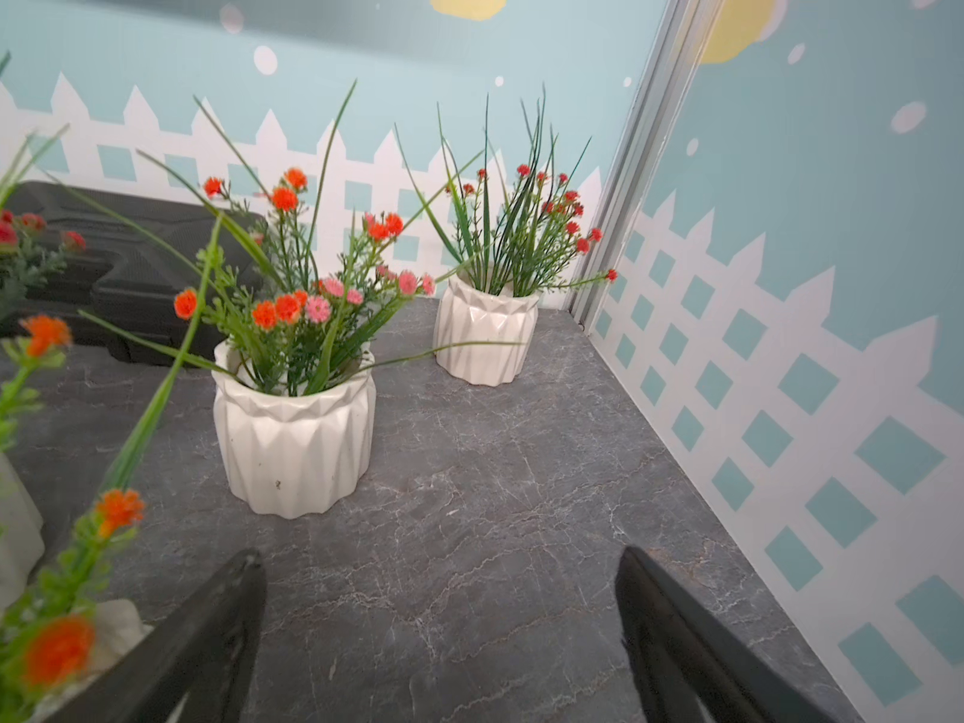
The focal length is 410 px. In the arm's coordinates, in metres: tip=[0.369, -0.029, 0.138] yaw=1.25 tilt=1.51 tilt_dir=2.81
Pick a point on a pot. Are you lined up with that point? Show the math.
Pot: at (293, 443)
Where the gripper would land, going straight down: below the image
Offset right in the image ≈ -0.070 m
Offset up in the image ≈ 0.100 m
Image right, in the arm's axes = (cos(yaw), sin(yaw)) = (cos(1.25), sin(1.25)) = (0.315, 0.949)
Image up, in the arm's axes = (-sin(yaw), cos(yaw)) = (-0.949, 0.315)
Move = offset right × image right + offset up × image up = -0.070 × (0.315, 0.949) + 0.100 × (-0.949, 0.315) = (-0.117, -0.035) m
New position = tip + move = (0.369, -0.029) + (-0.117, -0.035) = (0.252, -0.064) m
Distance to move = √((-0.117)² + (-0.035)²) = 0.122 m
Lined up (within 0.02 m)? 0.122 ≥ 0.02, so no
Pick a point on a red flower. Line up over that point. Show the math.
Red flower: at (184, 299)
Where the gripper would land, going straight down: below the image
Offset right in the image ≈ -0.105 m
Offset up in the image ≈ 0.086 m
Image right, in the arm's axes = (cos(yaw), sin(yaw)) = (cos(1.25), sin(1.25)) = (0.315, 0.949)
Image up, in the arm's axes = (-sin(yaw), cos(yaw)) = (-0.949, 0.315)
Move = offset right × image right + offset up × image up = -0.105 × (0.315, 0.949) + 0.086 × (-0.949, 0.315) = (-0.115, -0.073) m
New position = tip + move = (0.369, -0.029) + (-0.115, -0.073) = (0.254, -0.102) m
Distance to move = √((-0.115)² + (-0.073)²) = 0.136 m
Lined up before the move (within 0.02 m)? 0.136 ≥ 0.02, so no
